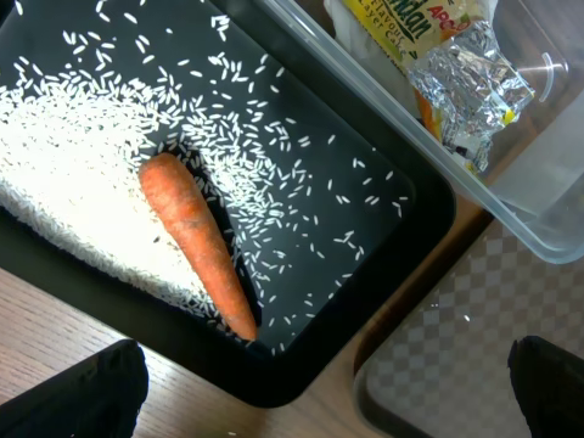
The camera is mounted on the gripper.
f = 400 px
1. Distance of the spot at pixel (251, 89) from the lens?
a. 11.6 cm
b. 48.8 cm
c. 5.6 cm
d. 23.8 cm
d.
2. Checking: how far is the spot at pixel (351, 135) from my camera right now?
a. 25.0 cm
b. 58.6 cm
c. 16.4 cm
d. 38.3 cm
a.
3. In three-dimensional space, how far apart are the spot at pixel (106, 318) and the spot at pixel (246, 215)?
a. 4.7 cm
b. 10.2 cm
b.
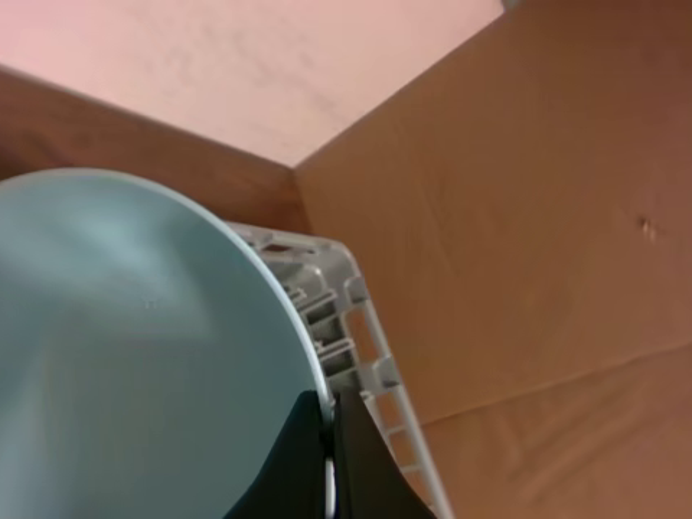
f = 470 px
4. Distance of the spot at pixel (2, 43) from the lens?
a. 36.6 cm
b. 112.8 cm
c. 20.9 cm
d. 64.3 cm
a.
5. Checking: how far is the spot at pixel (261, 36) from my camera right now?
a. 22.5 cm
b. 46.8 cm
b.
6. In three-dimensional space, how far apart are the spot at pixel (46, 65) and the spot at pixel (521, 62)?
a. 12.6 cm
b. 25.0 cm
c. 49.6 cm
c.
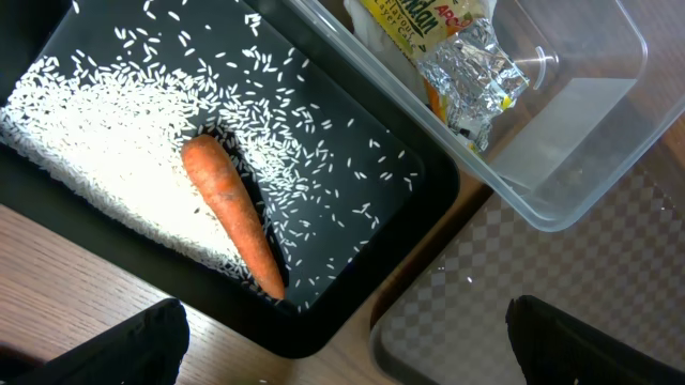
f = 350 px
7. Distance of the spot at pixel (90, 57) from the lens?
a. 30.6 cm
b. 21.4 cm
b.
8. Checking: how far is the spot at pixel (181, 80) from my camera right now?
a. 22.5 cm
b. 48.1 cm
a.
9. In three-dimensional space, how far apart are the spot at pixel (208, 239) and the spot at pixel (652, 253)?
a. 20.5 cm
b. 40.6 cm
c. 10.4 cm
b.
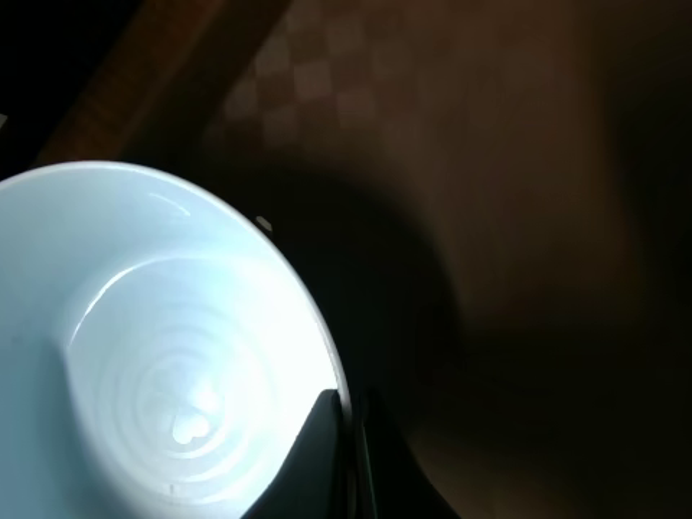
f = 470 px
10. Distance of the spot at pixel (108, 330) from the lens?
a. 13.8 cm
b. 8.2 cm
a.
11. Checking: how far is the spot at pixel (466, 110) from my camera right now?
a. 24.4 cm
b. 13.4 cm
b.
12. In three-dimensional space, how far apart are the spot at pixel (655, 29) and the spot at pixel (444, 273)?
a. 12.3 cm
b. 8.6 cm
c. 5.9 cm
b.
